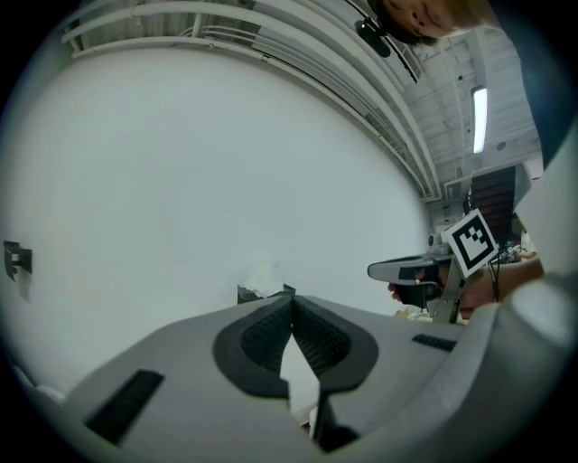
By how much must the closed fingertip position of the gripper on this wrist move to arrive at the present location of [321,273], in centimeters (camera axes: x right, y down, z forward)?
(13.0, 13.6, 46.9)

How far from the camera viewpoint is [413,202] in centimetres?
177.8

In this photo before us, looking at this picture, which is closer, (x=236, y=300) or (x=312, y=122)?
(x=236, y=300)

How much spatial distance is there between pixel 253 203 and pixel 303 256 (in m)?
0.287

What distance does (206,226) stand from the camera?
0.385 metres

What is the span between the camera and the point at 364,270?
0.750 m

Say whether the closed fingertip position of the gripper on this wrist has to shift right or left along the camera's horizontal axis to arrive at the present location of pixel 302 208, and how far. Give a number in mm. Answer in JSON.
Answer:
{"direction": "right", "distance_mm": 45}

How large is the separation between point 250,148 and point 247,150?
0.79 inches

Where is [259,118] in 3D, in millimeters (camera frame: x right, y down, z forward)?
(-146, -539, 541)

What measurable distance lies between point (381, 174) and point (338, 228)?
39.05 inches

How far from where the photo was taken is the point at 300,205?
577 mm

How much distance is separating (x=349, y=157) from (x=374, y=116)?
0.825 m

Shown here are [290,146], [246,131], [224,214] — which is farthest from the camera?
[290,146]

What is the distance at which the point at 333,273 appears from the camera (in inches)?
24.31

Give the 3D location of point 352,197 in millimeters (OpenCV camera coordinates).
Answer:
(391, -206, 793)

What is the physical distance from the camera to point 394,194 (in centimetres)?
125.1

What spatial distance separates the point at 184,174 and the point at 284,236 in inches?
16.29

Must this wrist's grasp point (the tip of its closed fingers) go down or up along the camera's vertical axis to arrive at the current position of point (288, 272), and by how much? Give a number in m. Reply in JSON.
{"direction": "down", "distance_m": 0.105}

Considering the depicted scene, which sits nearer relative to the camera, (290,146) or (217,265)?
(217,265)

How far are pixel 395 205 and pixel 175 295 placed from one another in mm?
1748

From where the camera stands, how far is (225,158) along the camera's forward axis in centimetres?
44.1

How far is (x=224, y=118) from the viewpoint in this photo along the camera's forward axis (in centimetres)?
45.4

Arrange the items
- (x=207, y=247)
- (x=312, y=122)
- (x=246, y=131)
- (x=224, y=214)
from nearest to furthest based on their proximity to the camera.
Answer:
(x=207, y=247), (x=224, y=214), (x=246, y=131), (x=312, y=122)

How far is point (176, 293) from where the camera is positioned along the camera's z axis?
30.9cm

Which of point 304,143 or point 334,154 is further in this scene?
point 334,154

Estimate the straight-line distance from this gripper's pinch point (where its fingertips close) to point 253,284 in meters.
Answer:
0.302

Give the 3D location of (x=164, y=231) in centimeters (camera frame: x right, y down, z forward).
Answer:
(-36.8, 0.4, 31.9)
